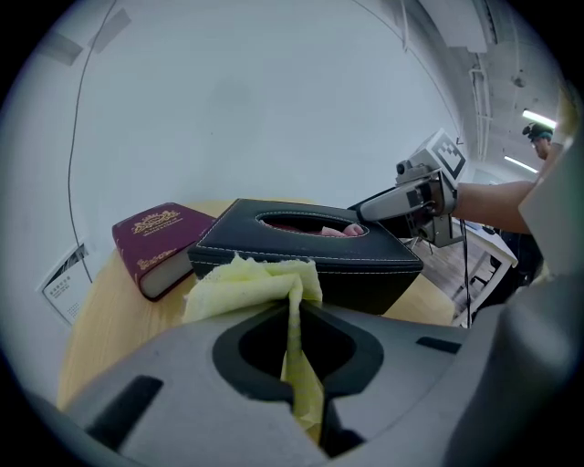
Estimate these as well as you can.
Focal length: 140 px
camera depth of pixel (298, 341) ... 9.0 centimeters
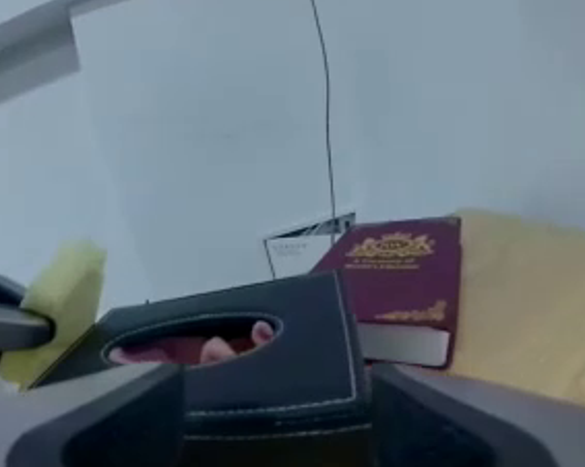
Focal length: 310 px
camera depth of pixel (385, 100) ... 73.3 centimeters
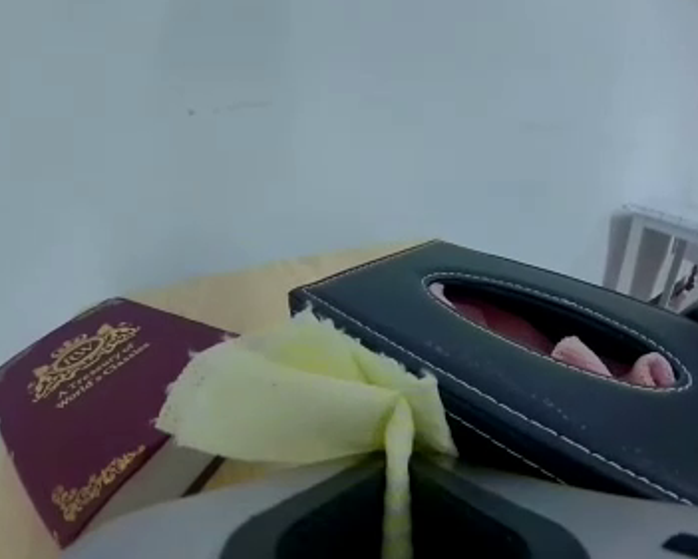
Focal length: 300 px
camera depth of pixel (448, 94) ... 52.9 centimeters
